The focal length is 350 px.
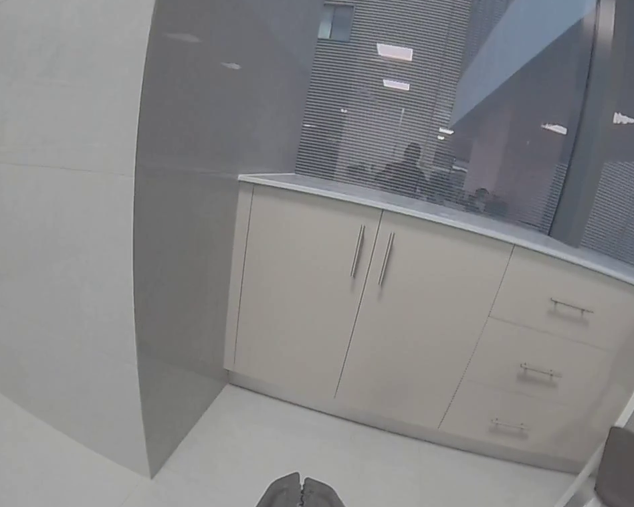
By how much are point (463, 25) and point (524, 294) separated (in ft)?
3.592

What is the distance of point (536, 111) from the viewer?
49.73 inches

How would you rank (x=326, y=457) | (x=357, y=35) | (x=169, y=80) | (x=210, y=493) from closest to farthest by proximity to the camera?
(x=169, y=80), (x=210, y=493), (x=326, y=457), (x=357, y=35)

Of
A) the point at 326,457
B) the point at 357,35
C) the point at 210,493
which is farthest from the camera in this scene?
the point at 357,35

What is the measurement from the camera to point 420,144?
140.2 cm

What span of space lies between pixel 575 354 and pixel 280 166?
3.955ft

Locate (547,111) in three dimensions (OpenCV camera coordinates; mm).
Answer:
(942, -606, 1251)

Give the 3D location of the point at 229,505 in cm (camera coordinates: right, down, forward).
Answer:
(-22.9, 66.7, 75.4)

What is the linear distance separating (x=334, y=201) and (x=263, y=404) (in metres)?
0.773

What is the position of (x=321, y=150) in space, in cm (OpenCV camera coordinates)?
(2.1, -44.9, 149.4)

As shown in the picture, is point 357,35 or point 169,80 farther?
point 357,35

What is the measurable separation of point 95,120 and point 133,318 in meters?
0.385

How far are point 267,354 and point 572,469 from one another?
128.7 cm

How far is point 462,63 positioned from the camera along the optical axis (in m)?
1.288

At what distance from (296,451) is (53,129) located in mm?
1096

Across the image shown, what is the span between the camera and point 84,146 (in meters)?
0.562

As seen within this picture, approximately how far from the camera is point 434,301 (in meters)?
0.964

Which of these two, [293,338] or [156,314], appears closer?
[156,314]

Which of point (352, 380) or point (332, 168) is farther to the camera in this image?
point (332, 168)

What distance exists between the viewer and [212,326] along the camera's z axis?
1.011 meters

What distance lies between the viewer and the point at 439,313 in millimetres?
969

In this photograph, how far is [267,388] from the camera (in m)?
1.220

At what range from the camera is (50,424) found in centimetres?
81.2
